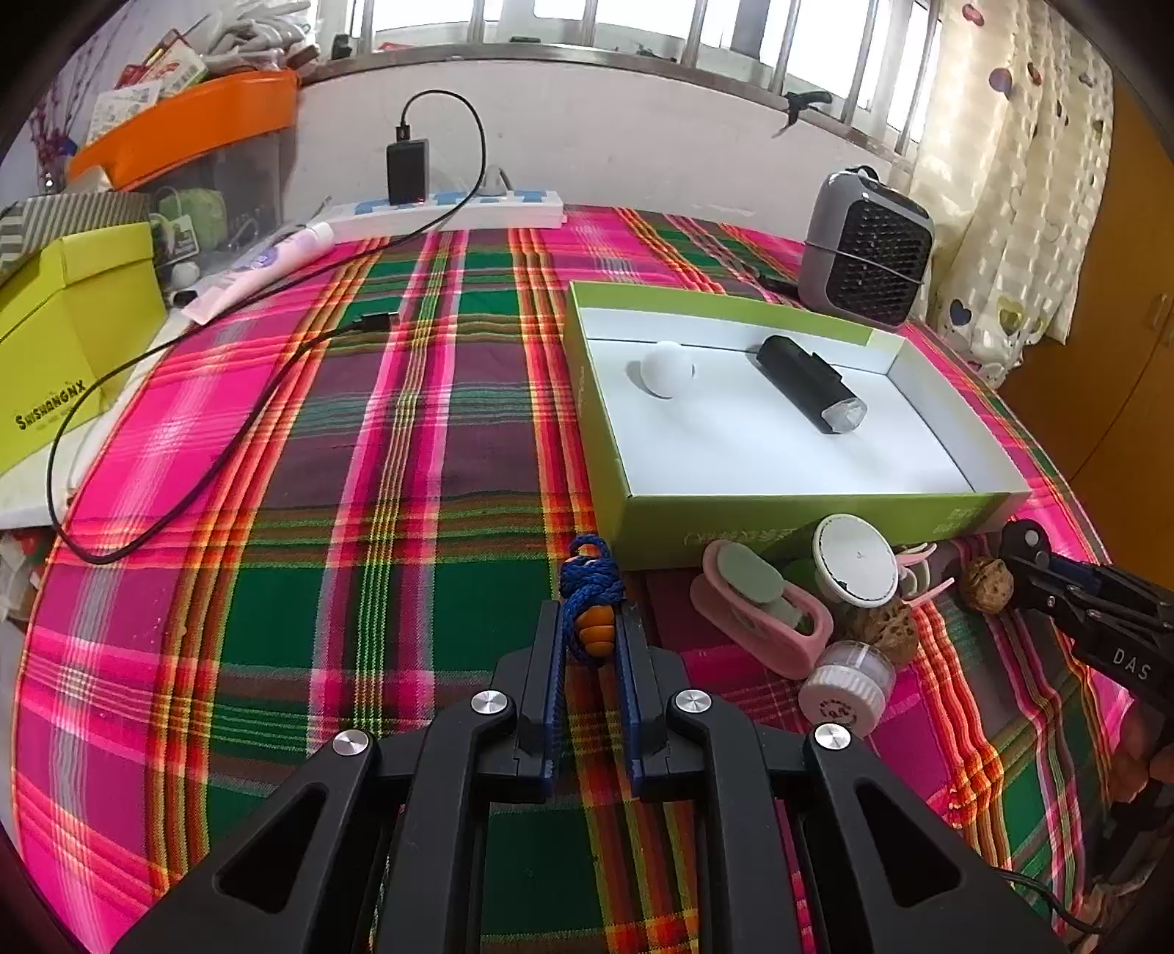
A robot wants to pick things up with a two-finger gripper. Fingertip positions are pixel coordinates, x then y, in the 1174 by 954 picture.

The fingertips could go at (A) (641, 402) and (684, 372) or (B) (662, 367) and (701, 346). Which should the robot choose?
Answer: A

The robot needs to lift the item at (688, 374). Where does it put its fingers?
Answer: [[613, 355], [721, 420]]

